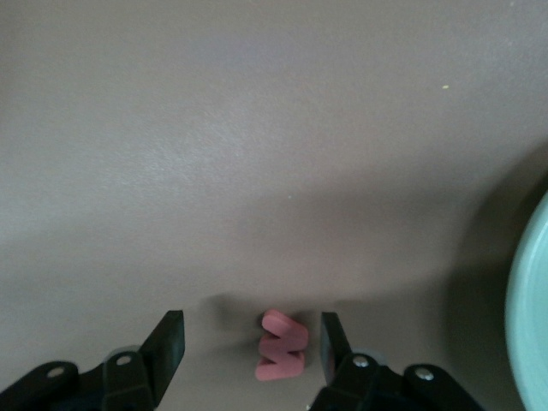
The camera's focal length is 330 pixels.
Check whether the blue plate at (527, 286) sits less than 20 centimetres away from the jaw tips. Write 1 for yes and 0 for no.
1
